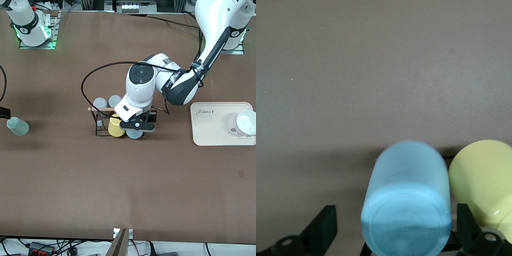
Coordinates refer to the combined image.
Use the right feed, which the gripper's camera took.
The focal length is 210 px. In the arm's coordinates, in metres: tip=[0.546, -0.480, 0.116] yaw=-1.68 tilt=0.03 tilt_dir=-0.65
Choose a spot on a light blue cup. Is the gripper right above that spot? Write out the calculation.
Light blue cup: pixel (406, 205)
Where the gripper would land: (397, 208)
Error right in the image ≈ 0.007 m
Error up in the image ≈ 0.017 m
Image right, in the arm's axes = (cos(yaw), sin(yaw)) = (cos(-1.68), sin(-1.68)) = (-0.109, -0.994)
Image up, in the arm's axes = (-sin(yaw), cos(yaw)) = (0.994, -0.109)
Move = error right * image right + error up * image up = 0.007 * (-0.109, -0.994) + 0.017 * (0.994, -0.109) = (0.016, -0.009) m
Target = tip + move = (0.546, -0.480) + (0.016, -0.009) = (0.562, -0.489) m
Length of the move = sqrt(0.016^2 + (-0.009)^2) = 0.018 m
Lined up (within 0.02 m)? 0.018 < 0.02, so yes
